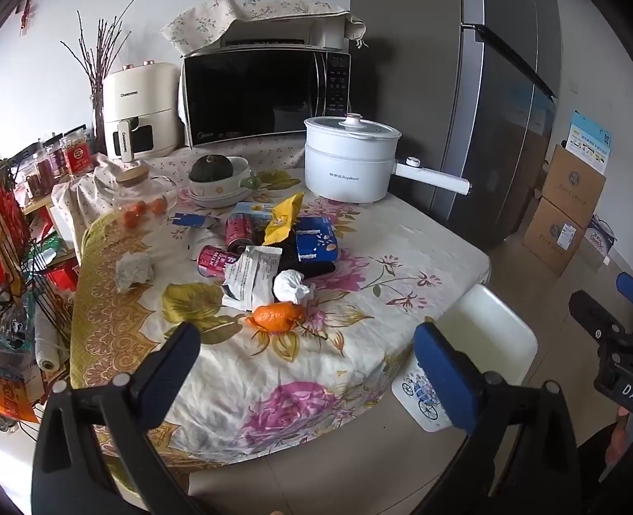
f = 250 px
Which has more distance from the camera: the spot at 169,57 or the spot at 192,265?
Looking at the spot at 192,265 and the spot at 169,57, the one further back is the spot at 169,57.
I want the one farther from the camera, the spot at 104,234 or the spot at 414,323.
Of the spot at 104,234 and the spot at 414,323, the camera is farther from the spot at 104,234.
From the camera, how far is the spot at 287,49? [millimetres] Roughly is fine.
The picture puts the spot at 287,49 at a depth of 481 mm.
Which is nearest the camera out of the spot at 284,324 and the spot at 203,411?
Comparing the spot at 284,324 and the spot at 203,411, the smaller distance from the camera belongs to the spot at 203,411.
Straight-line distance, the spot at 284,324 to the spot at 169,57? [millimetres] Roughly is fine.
The spot at 169,57 lies at a distance from the spot at 284,324 of about 835 mm.
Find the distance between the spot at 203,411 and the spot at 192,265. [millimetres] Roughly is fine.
The straight-line distance between the spot at 203,411 and the spot at 192,265 is 254 mm.
